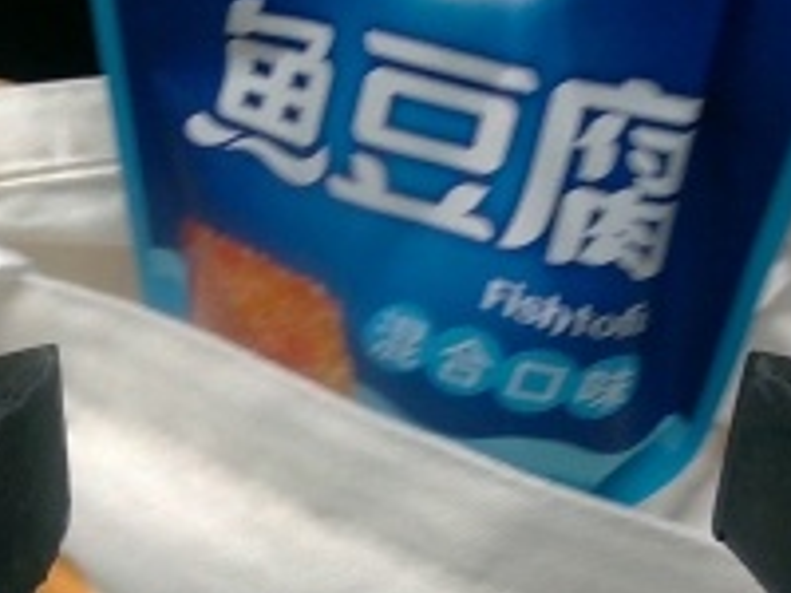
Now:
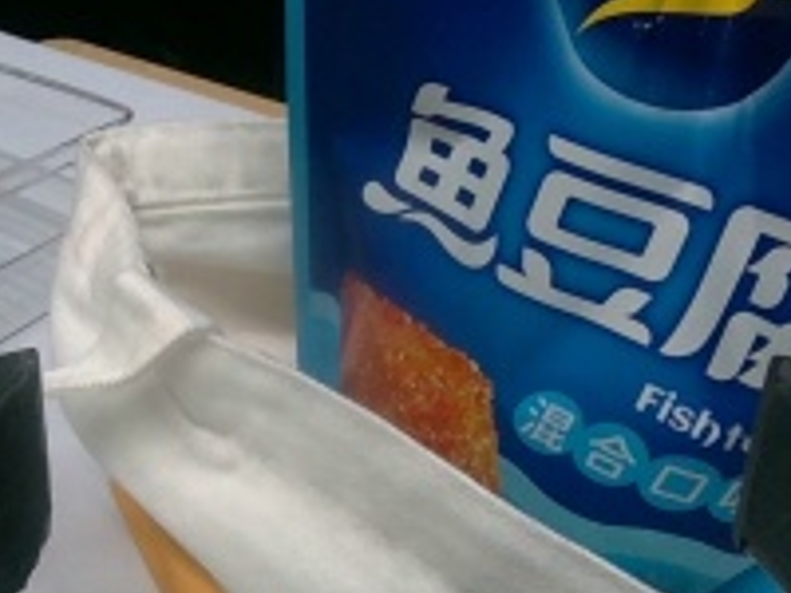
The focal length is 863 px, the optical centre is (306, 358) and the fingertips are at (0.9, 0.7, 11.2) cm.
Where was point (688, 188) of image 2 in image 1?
[511, 74]
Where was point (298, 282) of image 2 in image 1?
[137, 244]
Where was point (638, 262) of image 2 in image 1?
[469, 156]
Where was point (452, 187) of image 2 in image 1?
[277, 106]
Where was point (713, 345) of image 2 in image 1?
[551, 229]
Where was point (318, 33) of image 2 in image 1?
out of view
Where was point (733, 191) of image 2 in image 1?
[554, 67]
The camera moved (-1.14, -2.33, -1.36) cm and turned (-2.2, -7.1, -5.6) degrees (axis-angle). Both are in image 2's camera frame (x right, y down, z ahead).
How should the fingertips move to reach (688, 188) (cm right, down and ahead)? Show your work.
In image 1: (511, 74)
Lens distortion: small
Without the rotation = (511, 74) rotated by (2.2, 7.1, 5.6) degrees = (662, 52)
Parallax in y = 52 - 188 = -136 px
Pixels from centre = 52 - 358 = -306 px
Depth = (focal length · move down - pixels from centre · move ahead) / parallax = (863 · (-2.33) - (-306) · (-1.36)) / (-136) = (-2010.79 - 416.16) / (-136) = -2426.95 / (-136) = 17.8 cm
Right of the camera = (x - centre x) · depth / focal length = (688 - 306) · 17.8 / 863 = 7.9 cm
Down from the camera = (y - centre y) · depth / focal length = (188 - 358) · 17.8 / 863 = -3.5 cm
From the fingertips = (right, down, depth) - fingertips = (7.9, -3.5, 17.8) - (0.9, 0.7, 11.2) = (7.0, -4.2, 6.6) cm
Is that point where the fingertips would close? no
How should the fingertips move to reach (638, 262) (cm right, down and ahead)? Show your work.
In image 1: (469, 156)
Lens distortion: small
Without the rotation = (469, 156) rotated by (2.2, 7.1, 5.6) degrees = (607, 136)
Parallax in y = 136 - 262 = -126 px
Pixels from centre = 136 - 358 = -222 px
Depth = (focal length · move down - pixels from centre · move ahead) / parallax = (863 · (-2.33) - (-222) · (-1.36)) / (-126) = (-2010.79 - 301.92) / (-126) = -2312.71 / (-126) = 18.4 cm
Right of the camera = (x - centre x) · depth / focal length = (638 - 306) · 18.4 / 863 = 7.1 cm
Down from the camera = (y - centre y) · depth / focal length = (262 - 358) · 18.4 / 863 = -2.0 cm
From the fingertips = (right, down, depth) - fingertips = (7.1, -2.0, 18.4) - (0.9, 0.7, 11.2) = (6.2, -2.7, 7.2) cm
Is that point where the fingertips would close? no
